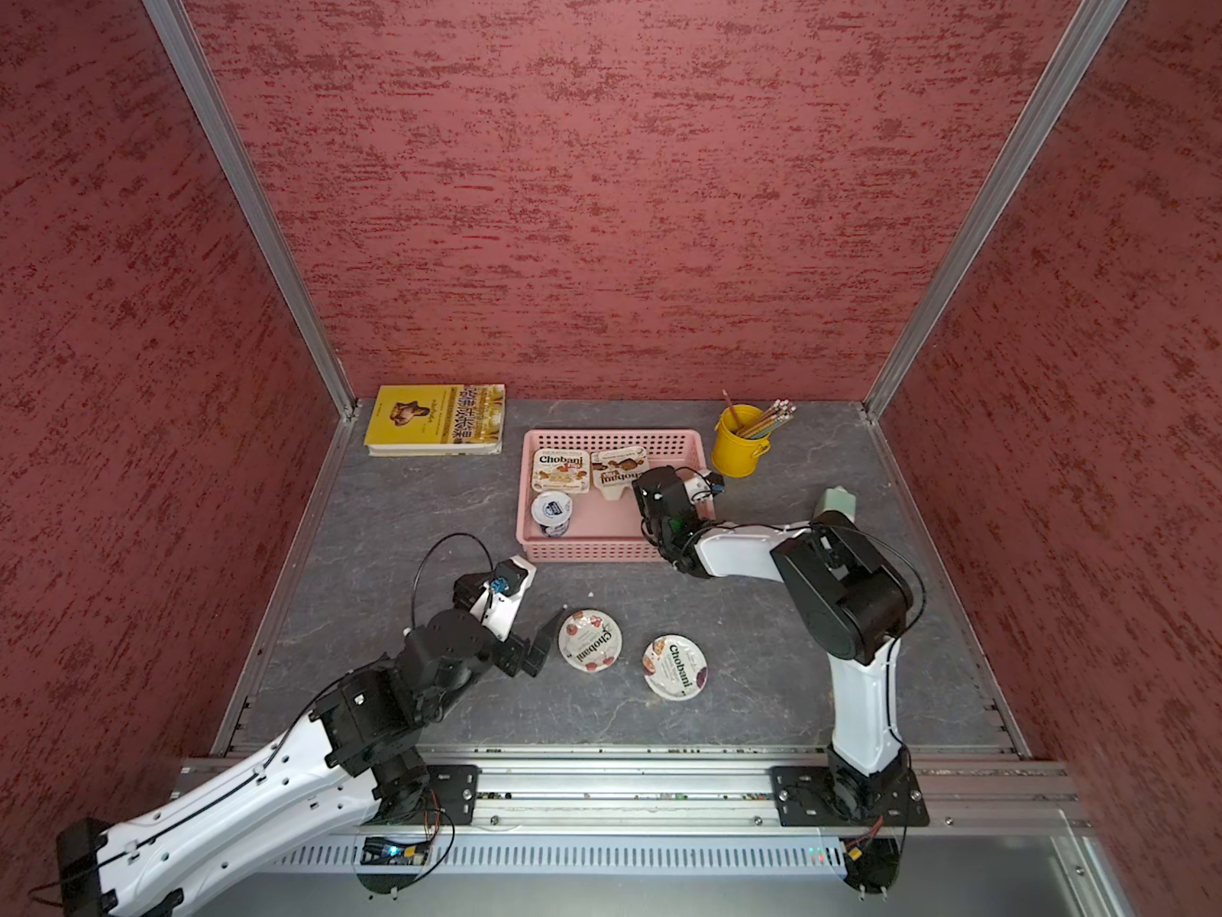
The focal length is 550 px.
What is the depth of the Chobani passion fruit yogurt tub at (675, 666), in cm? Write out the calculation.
Actual size ≈ 10.0 cm
Opposite edges: (675, 630), (675, 702)
Size in the image = 702 - 630 = 72 px
Distance = focal length · actual size / size in the image = 550 · 10.0 / 72 = 76.4 cm
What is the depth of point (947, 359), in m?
1.035
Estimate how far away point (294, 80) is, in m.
0.784
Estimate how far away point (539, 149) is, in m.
0.846
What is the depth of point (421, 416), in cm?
115.6
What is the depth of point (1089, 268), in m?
0.746
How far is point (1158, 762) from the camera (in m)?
0.651
